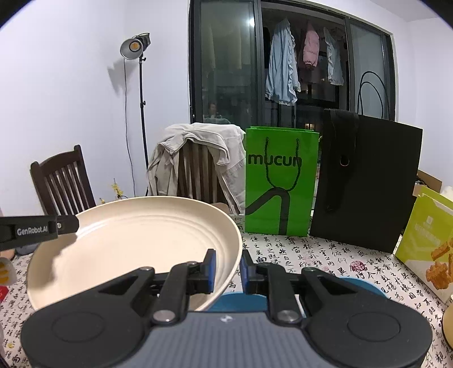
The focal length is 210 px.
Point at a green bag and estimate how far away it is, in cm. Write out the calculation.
Location: (282, 156)
Endpoints: (245, 178), (314, 183)
Size in pixels = √((314 − 245)² + (183 − 178)²) = 69 px
Real size ≈ 17.3 cm
Distance from the camera = focal length × real size / size in pixels = 210 × 17.3 / 69 = 52.7 cm
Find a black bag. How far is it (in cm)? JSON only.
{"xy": [370, 157], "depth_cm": 39.9}
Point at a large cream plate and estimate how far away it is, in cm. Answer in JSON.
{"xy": [120, 237], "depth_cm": 19.5}
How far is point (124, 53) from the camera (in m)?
1.141
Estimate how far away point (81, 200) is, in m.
1.033
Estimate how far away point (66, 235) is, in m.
0.168
